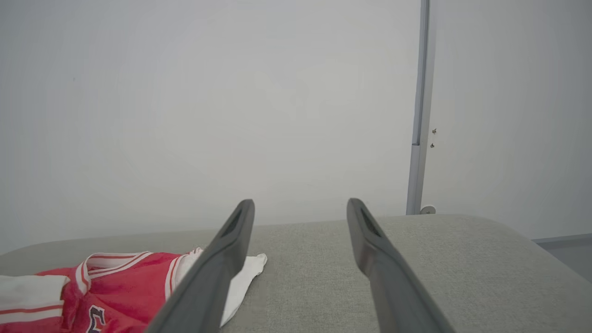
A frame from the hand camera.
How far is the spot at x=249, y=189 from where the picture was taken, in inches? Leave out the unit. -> 24
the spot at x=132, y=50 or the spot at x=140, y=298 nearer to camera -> spot at x=140, y=298
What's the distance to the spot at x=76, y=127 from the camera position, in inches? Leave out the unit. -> 22
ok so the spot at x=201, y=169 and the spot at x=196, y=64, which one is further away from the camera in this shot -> spot at x=201, y=169
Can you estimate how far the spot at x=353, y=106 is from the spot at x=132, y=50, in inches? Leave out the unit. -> 20
